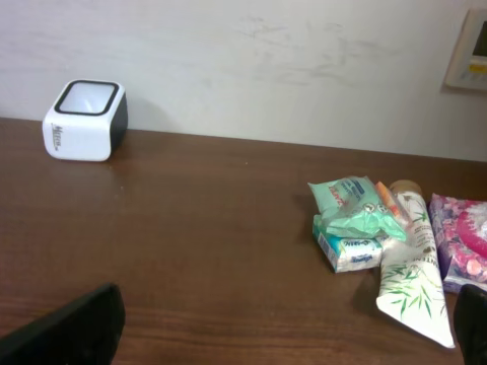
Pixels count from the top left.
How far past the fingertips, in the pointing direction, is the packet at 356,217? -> ~22.0cm.
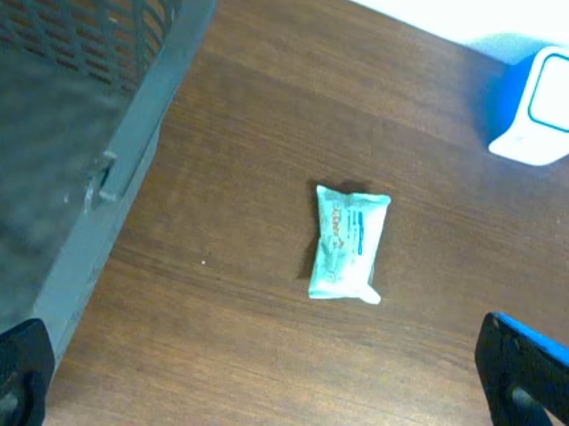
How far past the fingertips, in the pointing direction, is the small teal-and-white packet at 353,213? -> ~35.9cm.
